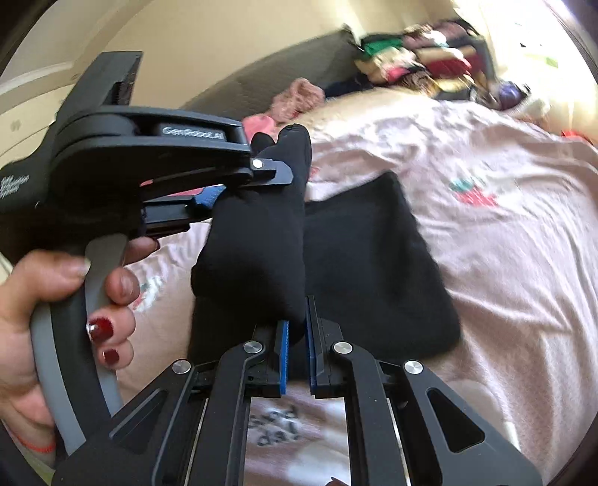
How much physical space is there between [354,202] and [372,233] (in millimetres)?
61

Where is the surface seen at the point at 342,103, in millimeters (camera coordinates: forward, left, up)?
(1125, -262, 816)

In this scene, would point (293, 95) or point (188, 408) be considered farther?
point (293, 95)

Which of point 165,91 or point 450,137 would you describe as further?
point 165,91

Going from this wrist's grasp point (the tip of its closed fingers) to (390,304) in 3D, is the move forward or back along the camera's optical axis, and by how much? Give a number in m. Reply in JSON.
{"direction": "forward", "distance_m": 0.020}

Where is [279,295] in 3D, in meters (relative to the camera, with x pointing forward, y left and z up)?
(0.098, 0.008, -0.022)

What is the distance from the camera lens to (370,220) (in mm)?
218

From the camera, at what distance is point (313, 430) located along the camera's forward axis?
0.11 metres

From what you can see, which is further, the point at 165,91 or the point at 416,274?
the point at 165,91

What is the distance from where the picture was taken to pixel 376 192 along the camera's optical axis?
24.3 cm

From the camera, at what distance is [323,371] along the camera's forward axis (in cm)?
6.9

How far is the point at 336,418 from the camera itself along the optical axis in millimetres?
109

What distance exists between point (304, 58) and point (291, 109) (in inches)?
25.48

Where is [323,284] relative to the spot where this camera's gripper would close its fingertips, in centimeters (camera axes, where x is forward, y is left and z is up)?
(5.1, -2.0, 0.5)

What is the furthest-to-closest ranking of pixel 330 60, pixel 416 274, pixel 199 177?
1. pixel 330 60
2. pixel 416 274
3. pixel 199 177

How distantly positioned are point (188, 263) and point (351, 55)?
198.2 cm

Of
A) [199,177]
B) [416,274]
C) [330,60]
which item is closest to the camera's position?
[199,177]

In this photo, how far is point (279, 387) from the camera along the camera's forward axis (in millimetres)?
63

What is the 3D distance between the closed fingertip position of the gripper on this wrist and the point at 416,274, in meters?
0.09

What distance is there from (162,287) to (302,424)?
1.114 feet

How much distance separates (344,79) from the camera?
1477 mm

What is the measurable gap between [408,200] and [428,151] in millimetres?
120

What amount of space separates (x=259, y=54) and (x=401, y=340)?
2.34 meters

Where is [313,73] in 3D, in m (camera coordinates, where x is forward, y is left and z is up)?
(1.486, -0.132, 1.396)

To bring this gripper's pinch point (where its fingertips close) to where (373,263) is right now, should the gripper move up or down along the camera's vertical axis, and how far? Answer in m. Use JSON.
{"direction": "up", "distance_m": 0.022}

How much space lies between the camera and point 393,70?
1.07m

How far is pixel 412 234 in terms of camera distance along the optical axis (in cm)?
18.1
